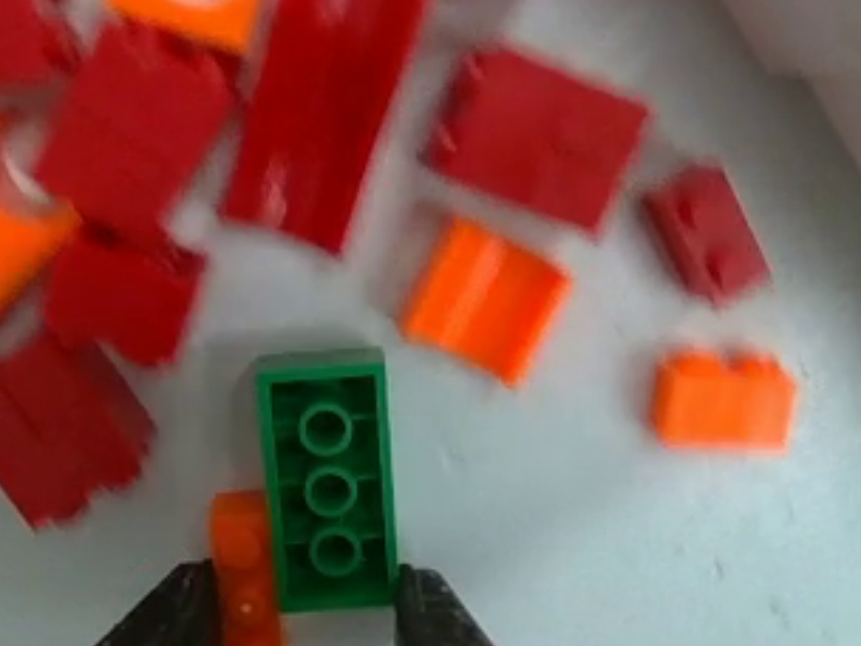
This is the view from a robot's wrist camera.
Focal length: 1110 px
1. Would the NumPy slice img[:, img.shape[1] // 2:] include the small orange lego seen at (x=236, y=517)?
No
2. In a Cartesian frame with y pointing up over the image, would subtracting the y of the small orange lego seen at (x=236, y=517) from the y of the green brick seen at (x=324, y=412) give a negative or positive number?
Positive
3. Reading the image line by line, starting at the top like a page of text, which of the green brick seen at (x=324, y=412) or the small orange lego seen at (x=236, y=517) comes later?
The small orange lego
